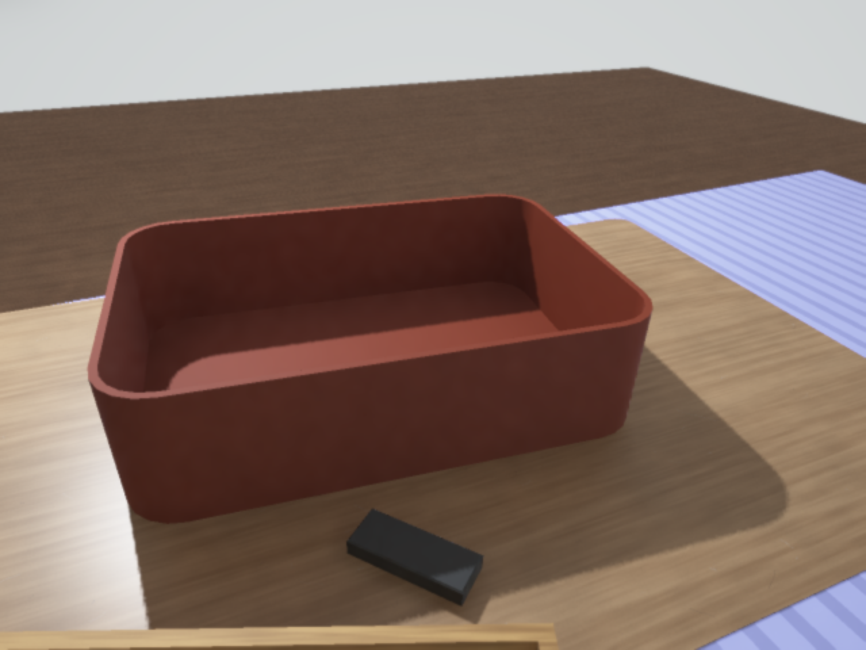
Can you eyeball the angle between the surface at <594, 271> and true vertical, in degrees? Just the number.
0
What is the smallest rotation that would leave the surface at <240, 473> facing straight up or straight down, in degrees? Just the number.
90
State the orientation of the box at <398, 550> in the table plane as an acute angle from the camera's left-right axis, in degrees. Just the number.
27
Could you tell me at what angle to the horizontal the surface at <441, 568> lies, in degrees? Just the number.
0
